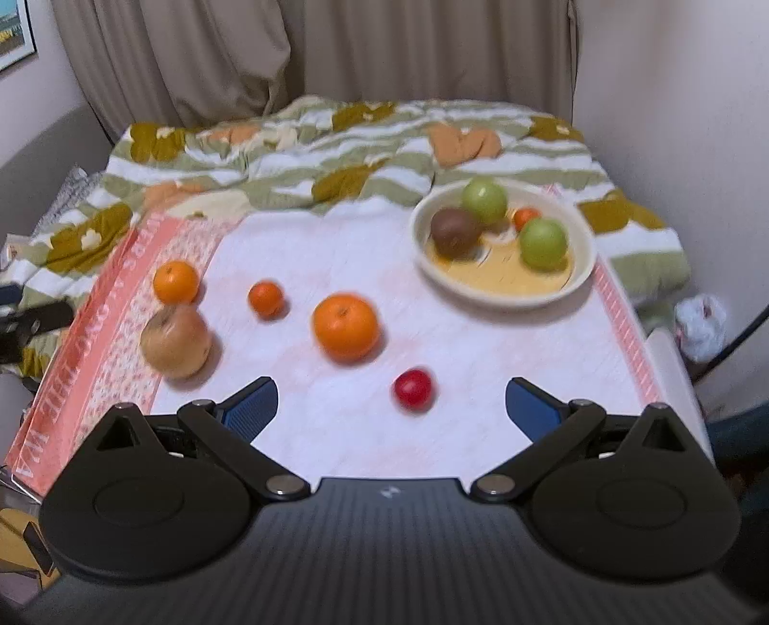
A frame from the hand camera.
### Answer with the object that is smaller in real life, the larger orange at column 345, row 326 or the red cherry tomato at column 412, row 387.
The red cherry tomato

### Find the larger orange at column 345, row 326 in the image. Is the large green apple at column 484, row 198 to the right or left of it?
Right

### Vertically in the image, from the red cherry tomato at column 412, row 387 to the large green apple: up or down?
Up

### In screen terms, is the larger orange at column 345, row 326 up or down from the large green apple?
Down

